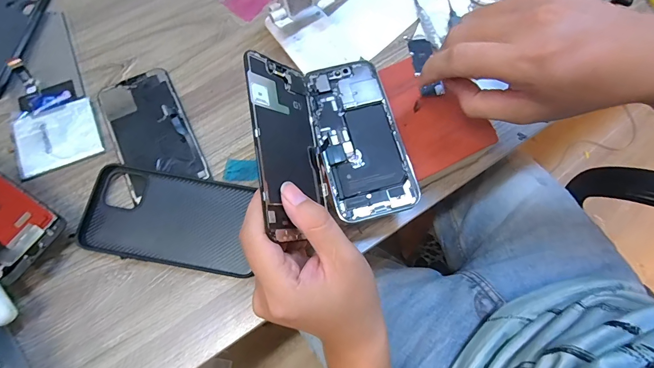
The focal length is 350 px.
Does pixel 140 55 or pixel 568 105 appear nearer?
pixel 568 105

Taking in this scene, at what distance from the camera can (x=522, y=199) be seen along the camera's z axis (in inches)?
19.18

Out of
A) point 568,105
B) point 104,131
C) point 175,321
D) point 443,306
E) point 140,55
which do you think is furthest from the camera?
point 443,306

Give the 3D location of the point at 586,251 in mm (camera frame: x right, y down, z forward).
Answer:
(337, 88, 448)

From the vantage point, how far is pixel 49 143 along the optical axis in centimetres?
33.9

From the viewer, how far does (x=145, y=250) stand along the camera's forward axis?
30.8cm

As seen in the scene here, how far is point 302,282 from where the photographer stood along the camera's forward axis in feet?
0.747

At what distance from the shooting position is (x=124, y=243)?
1.010 feet

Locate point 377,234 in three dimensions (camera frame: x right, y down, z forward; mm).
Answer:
(48, 47, 324)

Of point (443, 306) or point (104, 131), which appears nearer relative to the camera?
point (104, 131)

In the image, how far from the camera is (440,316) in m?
0.423

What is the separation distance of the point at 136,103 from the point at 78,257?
161 mm

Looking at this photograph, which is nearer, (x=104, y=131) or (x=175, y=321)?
(x=175, y=321)

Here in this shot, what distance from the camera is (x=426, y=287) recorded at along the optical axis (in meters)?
0.452

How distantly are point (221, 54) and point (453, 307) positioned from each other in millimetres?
408

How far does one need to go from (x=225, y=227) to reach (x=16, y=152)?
0.726ft

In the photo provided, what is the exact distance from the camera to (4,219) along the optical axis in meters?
0.287

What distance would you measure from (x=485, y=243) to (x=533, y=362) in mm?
187

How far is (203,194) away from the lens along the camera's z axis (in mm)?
328

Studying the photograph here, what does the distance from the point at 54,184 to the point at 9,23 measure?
218mm

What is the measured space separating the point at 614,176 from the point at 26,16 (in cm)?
77.3

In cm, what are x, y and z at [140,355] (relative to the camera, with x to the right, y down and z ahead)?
(-15.4, 14.2, 28.4)

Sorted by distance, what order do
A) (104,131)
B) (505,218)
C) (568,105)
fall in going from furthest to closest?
1. (505,218)
2. (104,131)
3. (568,105)
